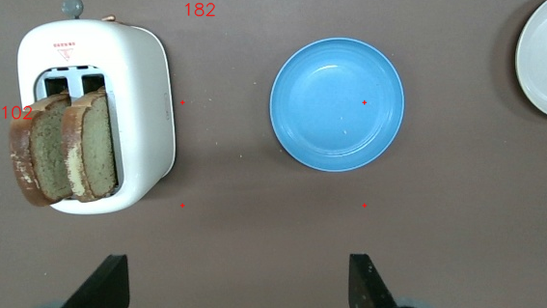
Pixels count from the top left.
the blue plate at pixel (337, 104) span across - 19.9 cm
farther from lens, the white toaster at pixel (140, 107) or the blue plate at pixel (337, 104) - the blue plate
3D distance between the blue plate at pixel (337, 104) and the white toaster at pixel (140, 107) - 28.8 cm
